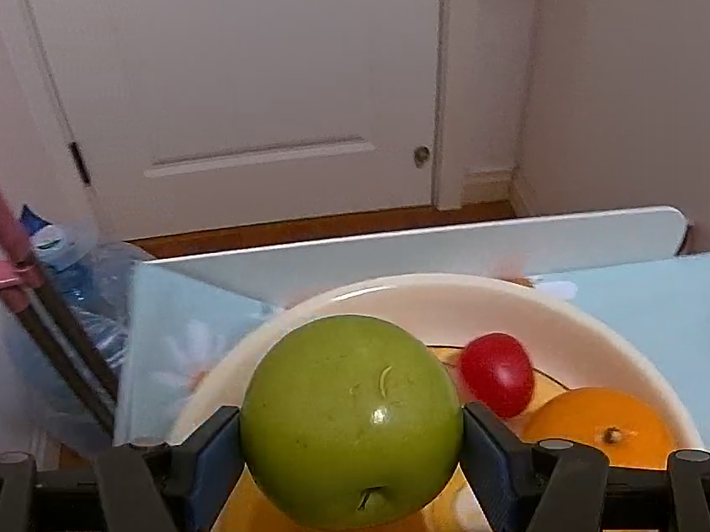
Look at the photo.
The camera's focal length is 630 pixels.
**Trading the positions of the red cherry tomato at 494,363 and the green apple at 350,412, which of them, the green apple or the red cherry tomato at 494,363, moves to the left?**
the red cherry tomato

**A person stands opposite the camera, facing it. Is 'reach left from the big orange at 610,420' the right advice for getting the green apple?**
no

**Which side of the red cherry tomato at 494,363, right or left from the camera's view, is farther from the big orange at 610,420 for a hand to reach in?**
left

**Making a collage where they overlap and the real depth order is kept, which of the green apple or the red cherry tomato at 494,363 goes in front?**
the green apple

